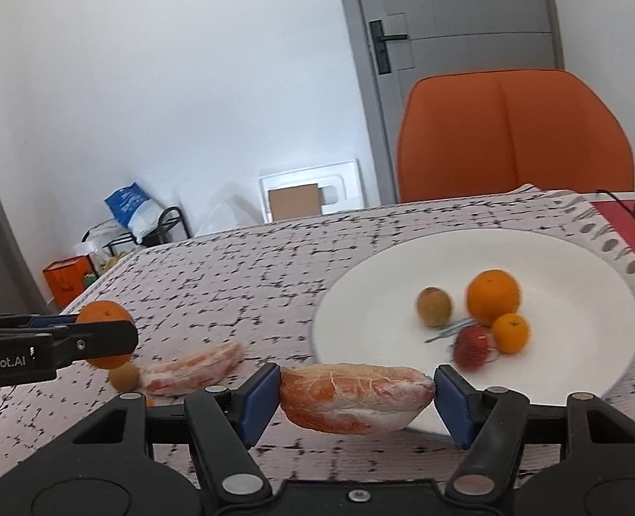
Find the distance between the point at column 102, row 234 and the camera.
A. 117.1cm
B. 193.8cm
B
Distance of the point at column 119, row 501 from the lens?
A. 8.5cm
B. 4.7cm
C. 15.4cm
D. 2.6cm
B
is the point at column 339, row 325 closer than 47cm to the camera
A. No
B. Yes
B
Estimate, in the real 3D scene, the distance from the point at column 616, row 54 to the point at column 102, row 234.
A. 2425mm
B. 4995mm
A
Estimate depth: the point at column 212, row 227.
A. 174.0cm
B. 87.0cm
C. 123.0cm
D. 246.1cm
A
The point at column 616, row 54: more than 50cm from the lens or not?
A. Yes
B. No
A
